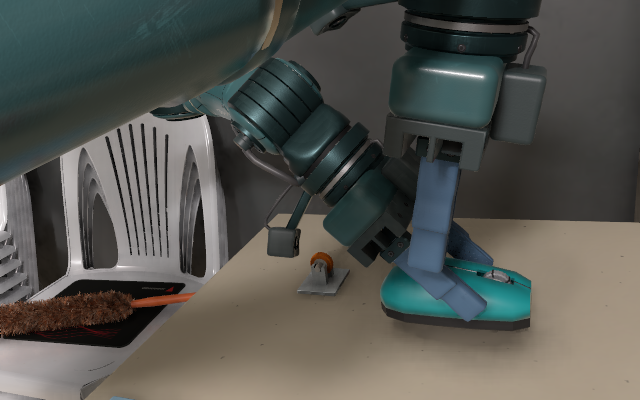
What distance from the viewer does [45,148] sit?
0.098 meters

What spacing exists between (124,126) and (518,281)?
103.8 centimetres

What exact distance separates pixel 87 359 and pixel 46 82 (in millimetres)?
1024

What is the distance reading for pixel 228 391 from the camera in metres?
0.438

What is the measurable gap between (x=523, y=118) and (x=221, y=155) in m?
1.046

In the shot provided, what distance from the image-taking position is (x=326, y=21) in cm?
32.4

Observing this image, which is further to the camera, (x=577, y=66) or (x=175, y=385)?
(x=577, y=66)

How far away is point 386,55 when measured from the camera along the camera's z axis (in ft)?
3.513

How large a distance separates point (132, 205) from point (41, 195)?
37.5cm

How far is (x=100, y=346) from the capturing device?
1029 mm

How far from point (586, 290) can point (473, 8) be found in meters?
0.345

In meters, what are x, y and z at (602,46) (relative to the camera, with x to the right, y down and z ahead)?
(0.466, -0.253, 0.943)

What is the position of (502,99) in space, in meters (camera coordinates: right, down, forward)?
(0.091, -0.050, 0.286)

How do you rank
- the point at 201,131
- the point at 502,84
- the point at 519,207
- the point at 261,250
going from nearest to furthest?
the point at 502,84 → the point at 261,250 → the point at 519,207 → the point at 201,131

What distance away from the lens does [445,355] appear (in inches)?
17.61

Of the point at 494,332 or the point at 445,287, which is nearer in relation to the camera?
the point at 445,287

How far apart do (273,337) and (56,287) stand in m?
0.962

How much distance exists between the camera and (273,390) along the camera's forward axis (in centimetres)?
43.3

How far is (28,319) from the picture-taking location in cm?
108.4

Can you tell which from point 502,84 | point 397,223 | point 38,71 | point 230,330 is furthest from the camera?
point 230,330

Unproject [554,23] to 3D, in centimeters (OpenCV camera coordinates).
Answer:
(39.2, -29.5, 95.5)

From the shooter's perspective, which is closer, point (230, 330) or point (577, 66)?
point (230, 330)

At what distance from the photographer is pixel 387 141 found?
0.274 m
